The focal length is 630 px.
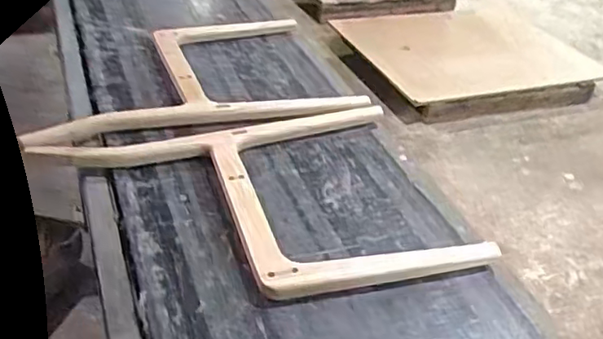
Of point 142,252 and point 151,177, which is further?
point 151,177

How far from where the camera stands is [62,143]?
47.94 inches

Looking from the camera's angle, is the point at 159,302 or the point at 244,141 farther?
the point at 244,141

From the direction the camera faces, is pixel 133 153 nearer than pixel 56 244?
Yes

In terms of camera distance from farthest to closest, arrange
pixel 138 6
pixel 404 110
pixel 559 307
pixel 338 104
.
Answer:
1. pixel 404 110
2. pixel 559 307
3. pixel 138 6
4. pixel 338 104

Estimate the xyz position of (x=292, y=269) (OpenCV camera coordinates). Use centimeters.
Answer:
(-1.5, 16.0, 101.1)

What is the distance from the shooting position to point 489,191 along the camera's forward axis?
244.1cm

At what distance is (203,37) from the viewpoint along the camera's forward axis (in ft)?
5.171

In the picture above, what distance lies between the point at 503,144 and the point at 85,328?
6.306ft

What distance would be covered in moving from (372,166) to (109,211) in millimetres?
527

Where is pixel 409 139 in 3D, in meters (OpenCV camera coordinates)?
(0.461, -0.127, 2.701)

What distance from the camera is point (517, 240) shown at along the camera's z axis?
231.2 cm

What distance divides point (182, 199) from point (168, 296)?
23.0 centimetres

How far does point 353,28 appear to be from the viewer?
9.311 ft

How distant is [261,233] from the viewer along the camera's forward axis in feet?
3.545

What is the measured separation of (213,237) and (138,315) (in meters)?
0.201

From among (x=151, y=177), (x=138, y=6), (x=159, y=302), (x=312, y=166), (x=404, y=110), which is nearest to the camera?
(x=159, y=302)

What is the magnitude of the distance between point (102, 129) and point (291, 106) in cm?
39.8

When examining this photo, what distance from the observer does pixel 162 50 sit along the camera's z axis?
1461 mm

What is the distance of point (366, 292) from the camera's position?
1024 millimetres

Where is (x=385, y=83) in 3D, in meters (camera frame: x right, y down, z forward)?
(0.370, -0.381, 2.800)

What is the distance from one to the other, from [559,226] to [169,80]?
5.713 ft

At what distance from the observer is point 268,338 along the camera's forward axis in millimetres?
928
